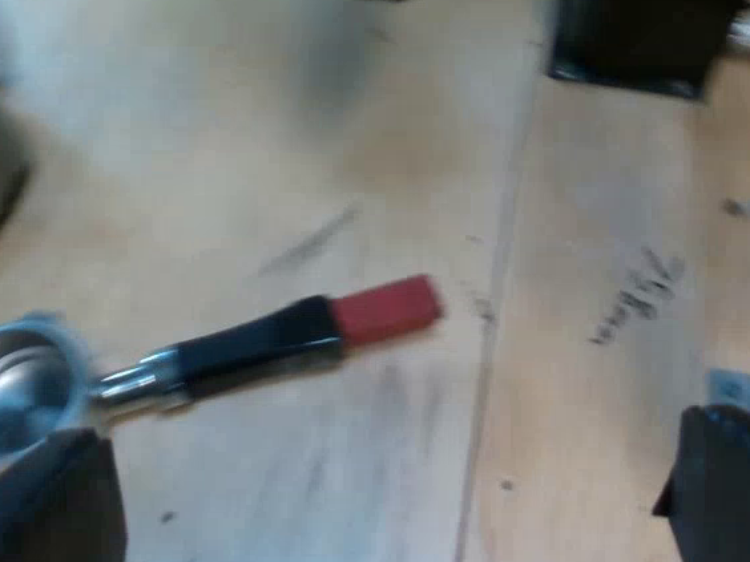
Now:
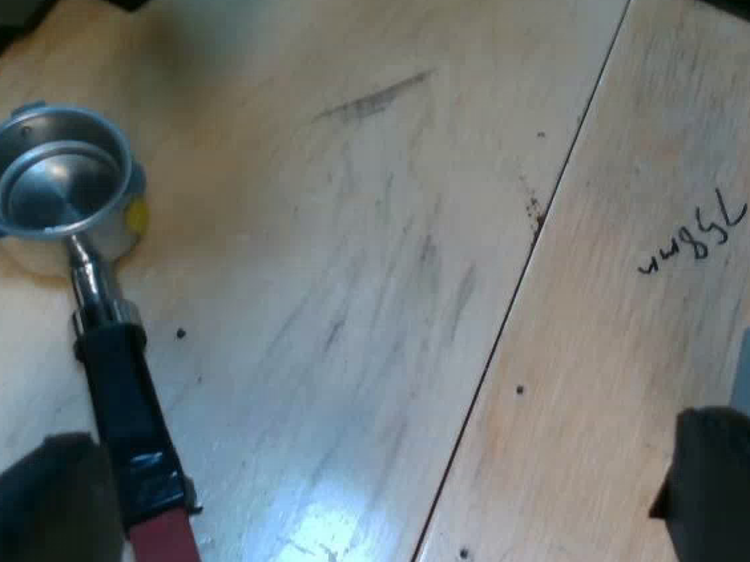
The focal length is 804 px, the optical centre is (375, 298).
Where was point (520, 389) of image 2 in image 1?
[506, 485]
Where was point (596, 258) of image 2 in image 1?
[549, 341]
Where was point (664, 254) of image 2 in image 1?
[612, 321]
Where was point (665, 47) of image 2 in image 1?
[566, 133]
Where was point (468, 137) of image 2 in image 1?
[404, 258]
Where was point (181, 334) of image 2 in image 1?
[167, 517]
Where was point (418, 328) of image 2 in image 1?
[395, 450]
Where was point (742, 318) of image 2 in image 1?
[700, 362]
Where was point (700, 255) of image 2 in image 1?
[647, 314]
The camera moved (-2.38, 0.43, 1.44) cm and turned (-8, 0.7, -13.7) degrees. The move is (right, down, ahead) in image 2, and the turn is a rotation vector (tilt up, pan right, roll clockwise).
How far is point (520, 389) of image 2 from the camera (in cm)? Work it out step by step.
Match in image 1: (506, 485)
Lens distortion: small
Without the rotation = (506, 485) rotated by (8, -0.7, 13.7) degrees = (459, 394)
Disparity in x = 459 - 520 = -61 px
Pixels from centre = 459 - 375 = 84 px
Depth = (focal length * move right - pixels from centre * move ahead) / disparity = (804 * (-2.38) - 84 * 1.44) / (-61) = (-1913.52 - 120.96) / (-61) = -2034.48 / (-61) = 33.4 cm
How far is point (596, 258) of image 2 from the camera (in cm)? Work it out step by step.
Match in image 1: (549, 341)
Lens distortion: small
Without the rotation = (549, 341) rotated by (8, -0.7, 13.7) degrees = (537, 268)
Disparity in x = 537 - 596 = -59 px
Pixels from centre = 537 - 375 = 162 px
Depth = (focal length * move right - pixels from centre * move ahead) / disparity = (804 * (-2.38) - 162 * 1.44) / (-59) = (-1913.52 - 233.28) / (-59) = -2146.8 / (-59) = 36.4 cm
